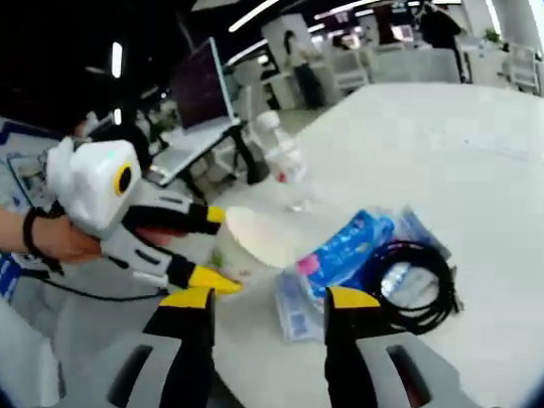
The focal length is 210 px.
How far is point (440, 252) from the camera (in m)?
0.166
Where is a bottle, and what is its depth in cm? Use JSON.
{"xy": [283, 155], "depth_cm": 31.6}
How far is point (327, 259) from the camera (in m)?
0.243
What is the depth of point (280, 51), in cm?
364.7
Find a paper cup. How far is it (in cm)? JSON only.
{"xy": [254, 248], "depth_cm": 17.1}
